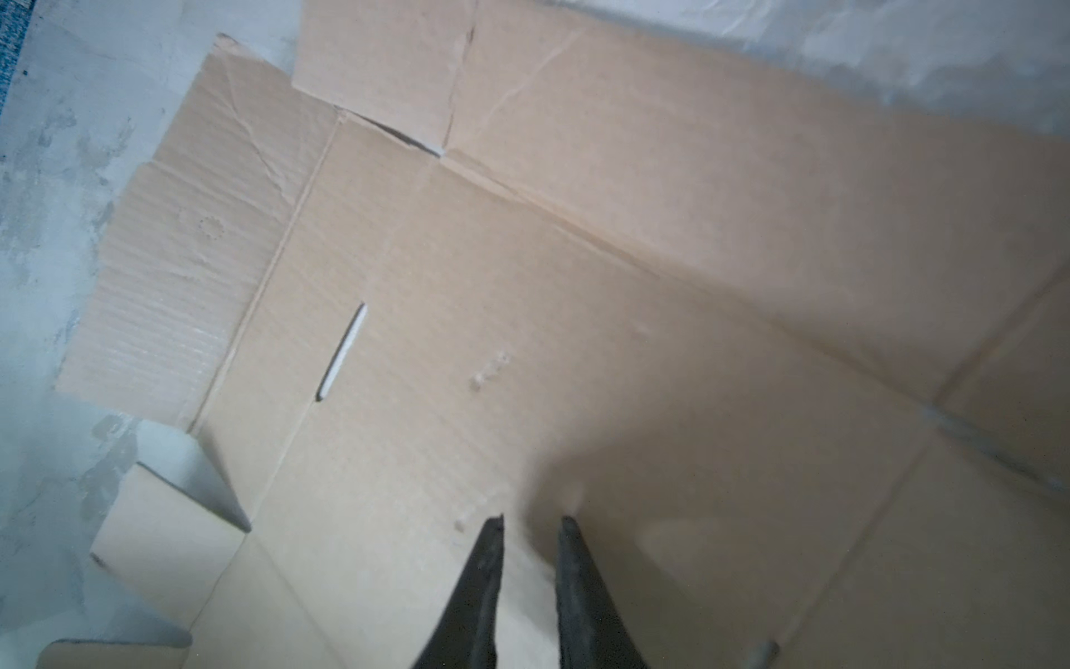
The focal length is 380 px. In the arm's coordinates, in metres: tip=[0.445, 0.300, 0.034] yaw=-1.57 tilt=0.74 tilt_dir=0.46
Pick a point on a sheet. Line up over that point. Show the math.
Sheet: at (578, 290)
Going straight down, the gripper lands at: (542, 529)
Error right in the image ≈ 0.013 m
Error up in the image ≈ 0.063 m
Image right, in the arm's axes = (cos(yaw), sin(yaw)) = (cos(-1.57), sin(-1.57)) = (0.001, -1.000)
Image up, in the arm's axes = (-sin(yaw), cos(yaw)) = (1.000, 0.001)
Move = error right × image right + error up × image up = 0.013 × (0.001, -1.000) + 0.063 × (1.000, 0.001) = (0.063, -0.013) m
New position = tip + move = (0.445, 0.300) + (0.063, -0.013) = (0.508, 0.287) m
Distance to move = √(0.063² + (-0.013)²) = 0.064 m
Lined up before moving (within 0.02 m)? 0.064 ≥ 0.02, so no
